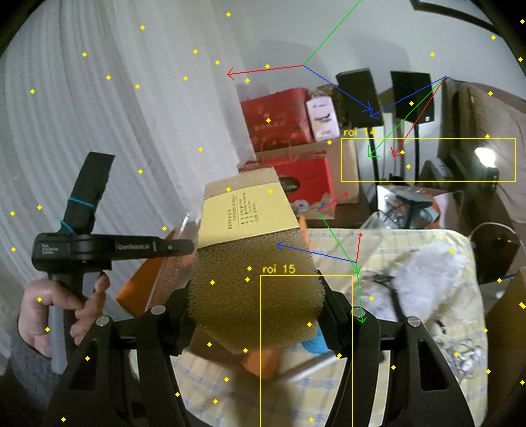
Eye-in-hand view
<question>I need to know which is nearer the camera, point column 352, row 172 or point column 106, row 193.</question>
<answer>For point column 352, row 172 versus point column 106, row 193, closer to the camera is point column 106, row 193.</answer>
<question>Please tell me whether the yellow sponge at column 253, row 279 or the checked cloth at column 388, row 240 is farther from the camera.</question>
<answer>Of the yellow sponge at column 253, row 279 and the checked cloth at column 388, row 240, the more distant from the viewpoint is the checked cloth.</answer>
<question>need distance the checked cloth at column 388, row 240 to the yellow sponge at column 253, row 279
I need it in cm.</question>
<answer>The segment joining the checked cloth at column 388, row 240 and the yellow sponge at column 253, row 279 has a length of 35 centimetres.</answer>
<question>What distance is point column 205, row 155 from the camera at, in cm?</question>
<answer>The estimated depth of point column 205, row 155 from the camera is 54 centimetres.</answer>
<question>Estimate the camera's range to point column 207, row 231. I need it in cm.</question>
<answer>Point column 207, row 231 lies at roughly 11 centimetres from the camera.</answer>
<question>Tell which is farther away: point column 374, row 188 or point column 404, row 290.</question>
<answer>Of point column 374, row 188 and point column 404, row 290, the more distant from the viewpoint is point column 374, row 188.</answer>
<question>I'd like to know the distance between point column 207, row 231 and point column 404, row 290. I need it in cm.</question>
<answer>The distance of point column 207, row 231 from point column 404, row 290 is about 24 centimetres.</answer>
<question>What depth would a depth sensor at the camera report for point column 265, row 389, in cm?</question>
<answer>Point column 265, row 389 appears at a camera distance of 19 centimetres.</answer>
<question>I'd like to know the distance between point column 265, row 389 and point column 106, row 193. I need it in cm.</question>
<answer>The distance from point column 265, row 389 to point column 106, row 193 is 52 centimetres.</answer>
